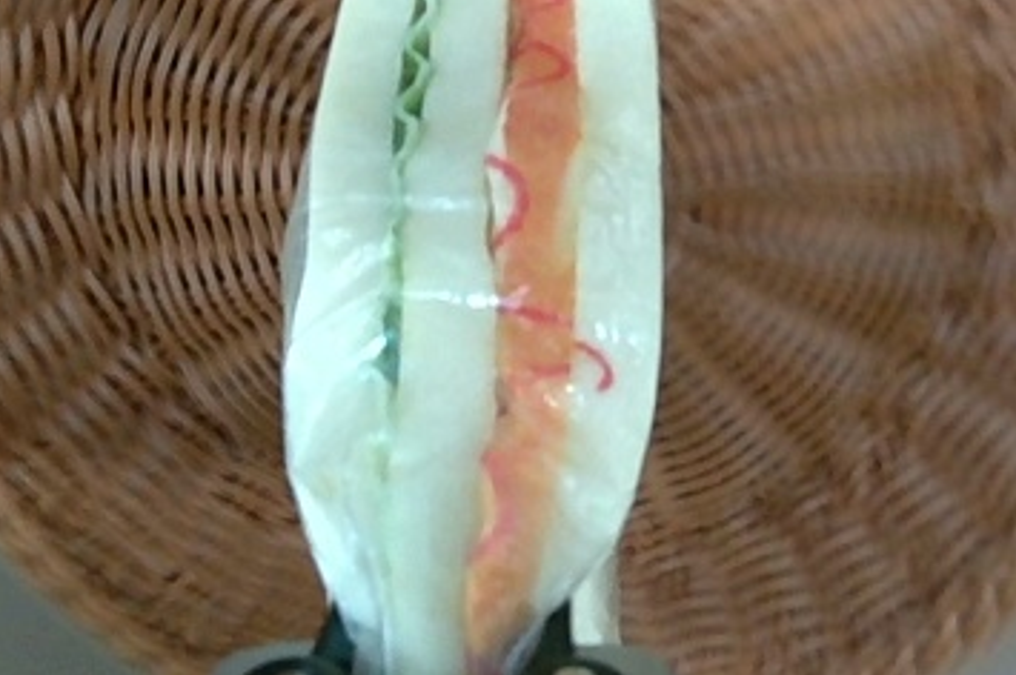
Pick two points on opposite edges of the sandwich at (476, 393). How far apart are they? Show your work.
Actual span ≈ 4.4 cm
Opposite edges: (284, 393), (653, 393)
Span in pixels = 653 - 284 = 369 px
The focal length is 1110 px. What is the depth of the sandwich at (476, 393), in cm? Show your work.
Distance from the camera = focal length · actual span / span in pixels = 1110 · 4.4 / 369 = 13.2 cm
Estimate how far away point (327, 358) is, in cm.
13.4
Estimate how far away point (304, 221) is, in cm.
14.7
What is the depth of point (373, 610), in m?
0.129
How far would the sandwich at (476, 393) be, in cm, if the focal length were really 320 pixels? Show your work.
Distance from the camera = focal length · actual span / span in pixels = 320 · 4.4 / 369 = 3.8 cm
